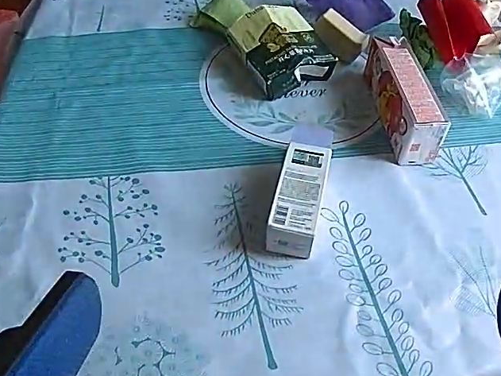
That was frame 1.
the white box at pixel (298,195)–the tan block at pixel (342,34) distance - 23.5cm
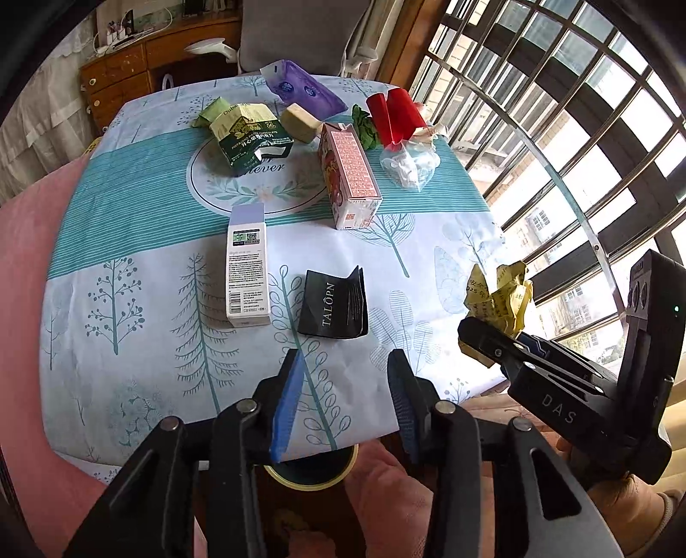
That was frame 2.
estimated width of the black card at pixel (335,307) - 5.7cm
